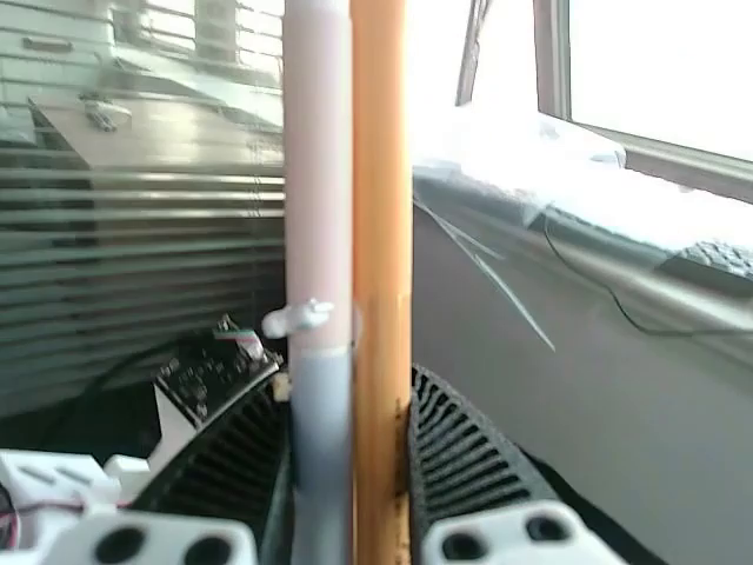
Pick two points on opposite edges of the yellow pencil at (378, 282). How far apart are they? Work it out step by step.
Physical size ≈ 1.2 cm
Endpoints: (353, 282), (410, 282)
Size in pixels = 410 − 353 = 57 px
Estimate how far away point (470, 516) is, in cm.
8.0
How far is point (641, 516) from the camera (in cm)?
54.7
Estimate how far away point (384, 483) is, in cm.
10.9
